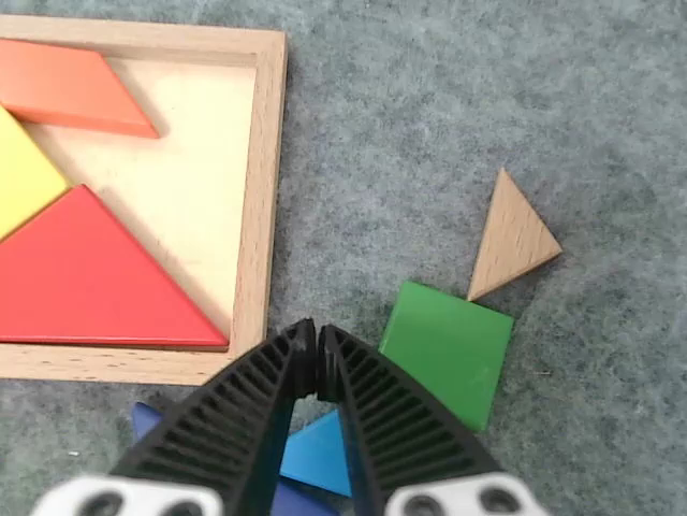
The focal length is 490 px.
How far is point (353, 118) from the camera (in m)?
0.178
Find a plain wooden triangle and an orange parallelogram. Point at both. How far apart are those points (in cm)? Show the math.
Plain wooden triangle: at (510, 238), depth ≈ 16.1 cm
Orange parallelogram: at (70, 90), depth ≈ 16.3 cm
Gap across the image ≈ 15.4 cm
Depth gap = 16.3 - 16.1 = 0.2 cm
Total distance = √(gap across the image² + depth gap²) = √(15.4² + 0.2²) = 15.4 cm
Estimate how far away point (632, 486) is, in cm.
14.7
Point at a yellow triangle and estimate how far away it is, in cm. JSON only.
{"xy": [22, 177], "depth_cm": 15.4}
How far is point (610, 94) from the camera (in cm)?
18.1
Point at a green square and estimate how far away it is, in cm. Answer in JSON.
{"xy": [450, 348], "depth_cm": 14.6}
